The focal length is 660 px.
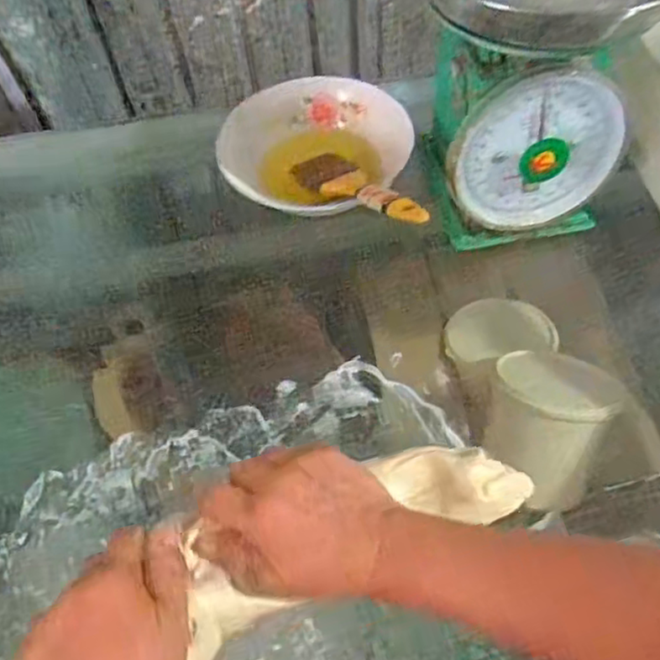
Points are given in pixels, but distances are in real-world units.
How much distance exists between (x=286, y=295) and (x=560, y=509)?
21.29 inches

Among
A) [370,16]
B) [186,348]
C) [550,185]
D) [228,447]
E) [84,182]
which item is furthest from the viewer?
[186,348]

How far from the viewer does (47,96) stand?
79.7cm

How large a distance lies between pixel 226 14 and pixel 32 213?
1.383ft

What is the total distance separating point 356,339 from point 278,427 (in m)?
0.668

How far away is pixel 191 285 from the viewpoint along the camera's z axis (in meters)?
1.091

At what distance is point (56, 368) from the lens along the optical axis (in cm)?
107.1

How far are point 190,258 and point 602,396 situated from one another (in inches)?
26.75

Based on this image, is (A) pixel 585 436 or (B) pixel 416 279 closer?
(A) pixel 585 436

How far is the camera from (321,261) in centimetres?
113.0

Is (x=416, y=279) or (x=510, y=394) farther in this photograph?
(x=416, y=279)

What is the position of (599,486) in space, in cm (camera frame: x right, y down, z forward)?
(39.7, 23.0, 97.5)

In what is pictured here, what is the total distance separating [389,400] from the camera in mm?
493

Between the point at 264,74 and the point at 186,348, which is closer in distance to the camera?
the point at 264,74

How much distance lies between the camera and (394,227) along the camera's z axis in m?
1.133

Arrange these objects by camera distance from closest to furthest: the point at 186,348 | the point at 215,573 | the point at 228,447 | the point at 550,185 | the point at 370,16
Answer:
1. the point at 215,573
2. the point at 228,447
3. the point at 550,185
4. the point at 370,16
5. the point at 186,348

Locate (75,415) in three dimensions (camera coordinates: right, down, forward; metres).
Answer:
(-0.411, 0.138, 1.073)

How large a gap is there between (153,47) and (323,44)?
0.227 meters

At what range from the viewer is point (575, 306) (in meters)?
1.179

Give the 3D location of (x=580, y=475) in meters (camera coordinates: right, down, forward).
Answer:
(0.353, 0.205, 0.935)

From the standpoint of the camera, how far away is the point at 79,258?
1035 millimetres

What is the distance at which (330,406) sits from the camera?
0.497 meters

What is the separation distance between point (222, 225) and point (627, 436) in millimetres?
708
